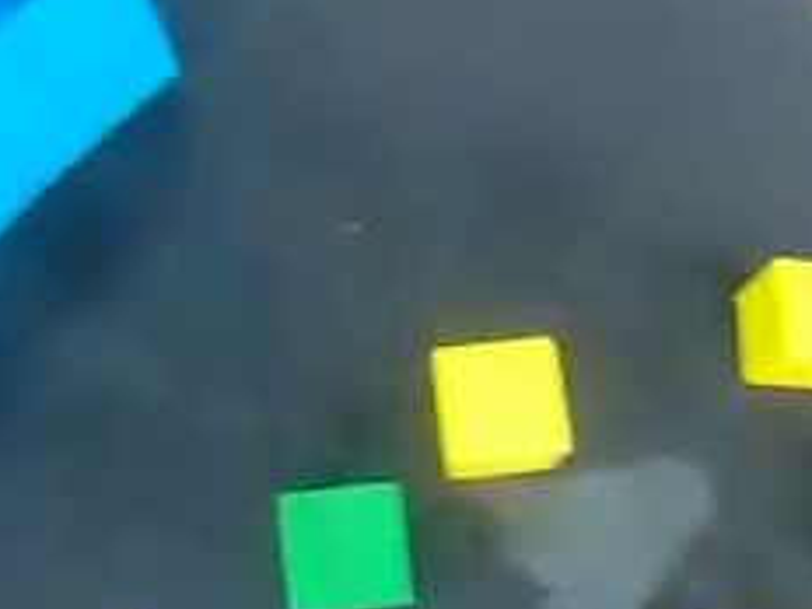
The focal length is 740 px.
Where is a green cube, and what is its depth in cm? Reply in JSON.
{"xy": [341, 537], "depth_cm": 17.0}
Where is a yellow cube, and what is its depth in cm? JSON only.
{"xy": [505, 414], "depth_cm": 17.9}
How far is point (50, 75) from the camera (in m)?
0.192
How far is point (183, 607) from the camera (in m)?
0.191
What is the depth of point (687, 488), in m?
0.201
